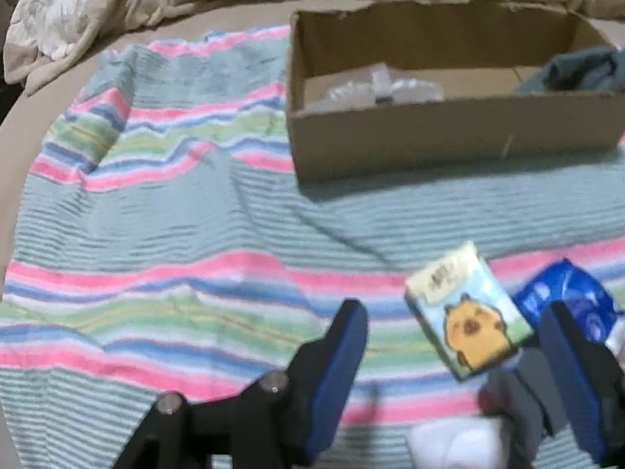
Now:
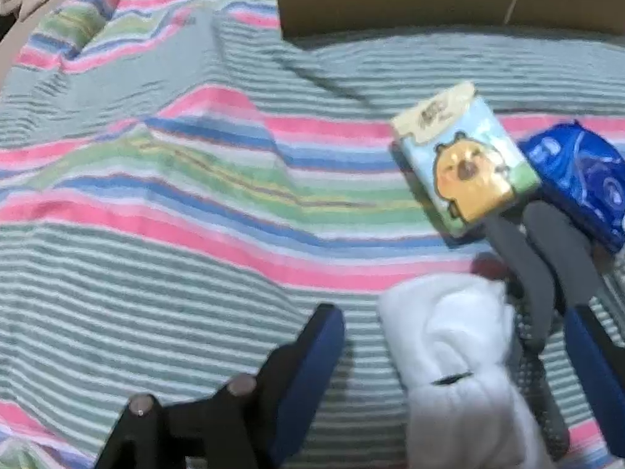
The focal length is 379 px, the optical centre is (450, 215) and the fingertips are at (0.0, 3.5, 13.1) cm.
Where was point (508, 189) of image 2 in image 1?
[505, 342]
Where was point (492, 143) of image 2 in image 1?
[491, 303]
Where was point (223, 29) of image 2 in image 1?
[242, 180]
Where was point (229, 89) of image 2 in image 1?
[260, 252]
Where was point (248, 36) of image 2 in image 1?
[267, 188]
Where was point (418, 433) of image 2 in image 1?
out of view
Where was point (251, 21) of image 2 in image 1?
[266, 163]
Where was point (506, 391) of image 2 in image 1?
out of view
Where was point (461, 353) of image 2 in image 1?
out of view
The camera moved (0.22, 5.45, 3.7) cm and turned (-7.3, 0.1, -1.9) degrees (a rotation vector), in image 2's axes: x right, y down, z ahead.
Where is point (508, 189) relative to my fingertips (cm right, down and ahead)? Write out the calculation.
Same point in image 1: (505, 342)
Lens distortion: small
Corrected for the turn = (505, 342) rotated by (7.3, -0.1, 1.9) degrees = (499, 292)
Disparity in y = 292 - 189 = 103 px
Pixels from centre = 292 - 215 = 77 px
Depth = (focal length * move down - pixels from centre * move ahead) / disparity = (379 * 5.45 - 77 * 3.7) / 103 = (2065.55 - 284.9) / 103 = 1780.65 / 103 = 17.3 cm
Right of the camera = (x - centre x) * depth / focal length = (508 - 450) * 17.3 / 379 = 2.6 cm
Down from the camera = (y - centre y) * depth / focal length = (189 - 215) * 17.3 / 379 = -1.2 cm
From the fingertips = (right, down, depth) - fingertips = (2.6, -1.2, 17.3) - (0.0, 3.5, 13.1) = (2.6, -4.7, 4.2) cm
Between the fingers? no
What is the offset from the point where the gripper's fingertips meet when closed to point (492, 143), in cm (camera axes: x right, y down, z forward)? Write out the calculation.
Same point in image 1: (491, 303)
Lens distortion: small
Corrected for the turn = (491, 303) rotated by (7.3, -0.1, 1.9) degrees = (487, 255)
Disparity in y = 255 - 143 = 112 px
Pixels from centre = 255 - 215 = 40 px
Depth = (focal length * move down - pixels from centre * move ahead) / disparity = (379 * 5.45 - 40 * 3.7) / 112 = (2065.55 - 148) / 112 = 1917.55 / 112 = 17.1 cm
Right of the camera = (x - centre x) * depth / focal length = (492 - 450) * 17.1 / 379 = 1.9 cm
Down from the camera = (y - centre y) * depth / focal length = (143 - 215) * 17.1 / 379 = -3.2 cm
From the fingertips = (right, down, depth) - fingertips = (1.9, -3.2, 17.1) - (0.0, 3.5, 13.1) = (1.9, -6.7, 4.0) cm
Between the fingers? no
